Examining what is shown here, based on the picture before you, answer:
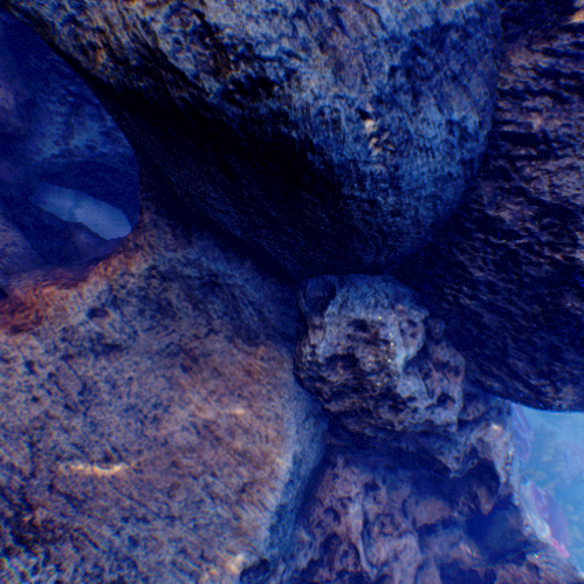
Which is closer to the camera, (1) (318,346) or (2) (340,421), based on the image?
(1) (318,346)

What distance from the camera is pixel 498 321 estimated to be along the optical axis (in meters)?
3.28

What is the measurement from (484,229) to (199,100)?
2.05 m

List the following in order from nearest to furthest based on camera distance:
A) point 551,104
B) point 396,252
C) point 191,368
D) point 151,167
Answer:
1. point 551,104
2. point 151,167
3. point 396,252
4. point 191,368

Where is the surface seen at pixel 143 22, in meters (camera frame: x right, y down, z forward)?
(-0.65, -1.18, 1.80)

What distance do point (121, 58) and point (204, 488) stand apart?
117 inches

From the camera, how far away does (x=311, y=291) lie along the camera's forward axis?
10.9 ft

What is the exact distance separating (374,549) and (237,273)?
2810mm

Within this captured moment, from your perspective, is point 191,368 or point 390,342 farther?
point 191,368

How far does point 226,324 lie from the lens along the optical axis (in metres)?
3.74

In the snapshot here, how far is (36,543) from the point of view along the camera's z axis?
272 centimetres

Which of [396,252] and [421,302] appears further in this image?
[421,302]

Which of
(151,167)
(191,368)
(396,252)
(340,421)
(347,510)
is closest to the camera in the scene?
(151,167)

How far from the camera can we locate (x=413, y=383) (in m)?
3.23

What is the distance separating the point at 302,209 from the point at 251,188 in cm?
32

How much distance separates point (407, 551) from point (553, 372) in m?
2.27

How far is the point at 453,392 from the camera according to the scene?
139 inches

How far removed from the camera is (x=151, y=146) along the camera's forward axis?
259 centimetres

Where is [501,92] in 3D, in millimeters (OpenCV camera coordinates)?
(1280, -1222, 2495)

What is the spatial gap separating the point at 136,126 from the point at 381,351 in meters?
2.18

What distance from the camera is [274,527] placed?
359 centimetres

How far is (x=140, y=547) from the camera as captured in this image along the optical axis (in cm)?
308

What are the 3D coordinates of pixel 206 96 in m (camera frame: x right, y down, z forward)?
(-0.39, -0.90, 1.93)
